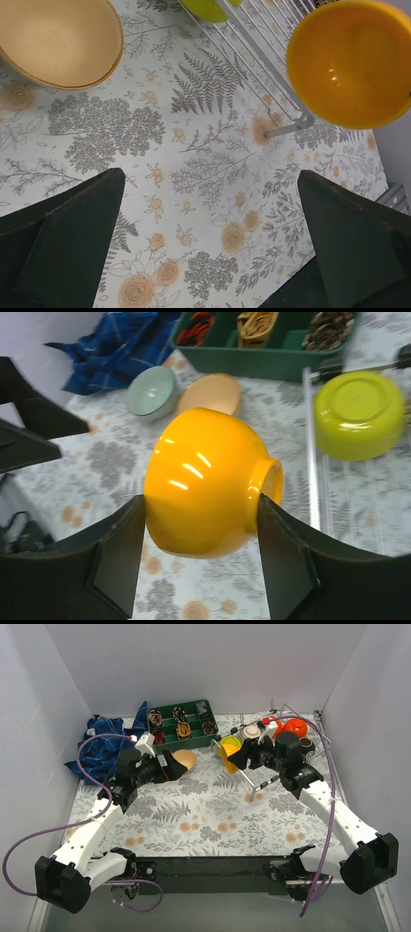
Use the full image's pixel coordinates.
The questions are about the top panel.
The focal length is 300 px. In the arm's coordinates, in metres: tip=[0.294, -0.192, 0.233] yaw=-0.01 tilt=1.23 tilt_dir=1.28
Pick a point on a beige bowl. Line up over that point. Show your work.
Beige bowl: pixel (51, 26)
Spot straight below the gripper: (88, 196)
Offset right in the image ≈ -0.059 m
Offset up in the image ≈ 0.166 m
Image right, in the arm's axes = (cos(yaw), sin(yaw)) = (cos(-0.01), sin(-0.01)) = (1.000, -0.010)
Image up, in the arm's axes = (-sin(yaw), cos(yaw)) = (0.010, 1.000)
Move = offset right × image right + offset up × image up = -0.059 × (1.000, -0.010) + 0.166 × (0.010, 1.000) = (-0.057, 0.167) m
Target = tip + move = (0.294, -0.192) + (-0.057, 0.167) = (0.237, -0.025) m
Length of the move = √((-0.057)² + 0.167²) = 0.176 m
Lined up to begin with (within 0.02 m)? 0.176 ≥ 0.02, so no
